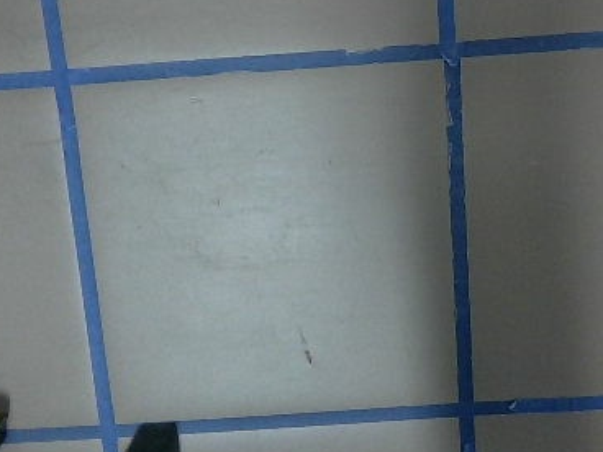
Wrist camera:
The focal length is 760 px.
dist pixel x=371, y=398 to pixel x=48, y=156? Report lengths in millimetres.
262mm
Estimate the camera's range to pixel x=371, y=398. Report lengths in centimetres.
51.7cm
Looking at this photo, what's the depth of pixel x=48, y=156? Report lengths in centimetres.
48.6cm
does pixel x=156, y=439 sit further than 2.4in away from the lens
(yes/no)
yes
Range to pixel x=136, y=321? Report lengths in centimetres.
51.2cm
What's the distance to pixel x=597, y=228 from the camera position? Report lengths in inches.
18.7in
